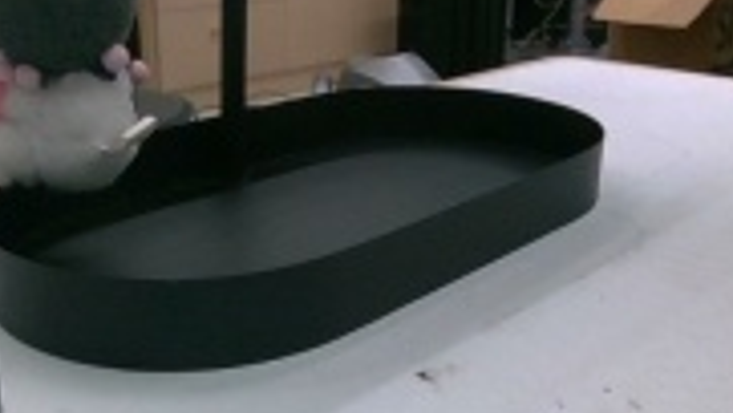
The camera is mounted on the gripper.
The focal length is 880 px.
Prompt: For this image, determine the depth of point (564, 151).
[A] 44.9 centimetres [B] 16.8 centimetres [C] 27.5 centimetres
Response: A

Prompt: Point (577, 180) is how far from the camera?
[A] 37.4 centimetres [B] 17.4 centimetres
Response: A

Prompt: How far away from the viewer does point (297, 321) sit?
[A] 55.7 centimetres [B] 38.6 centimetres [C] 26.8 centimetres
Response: C

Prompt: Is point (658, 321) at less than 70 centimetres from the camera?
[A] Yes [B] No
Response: A

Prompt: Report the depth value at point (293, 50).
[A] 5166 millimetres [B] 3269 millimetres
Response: B

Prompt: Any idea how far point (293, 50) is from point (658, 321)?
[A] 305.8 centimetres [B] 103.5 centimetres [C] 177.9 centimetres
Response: A

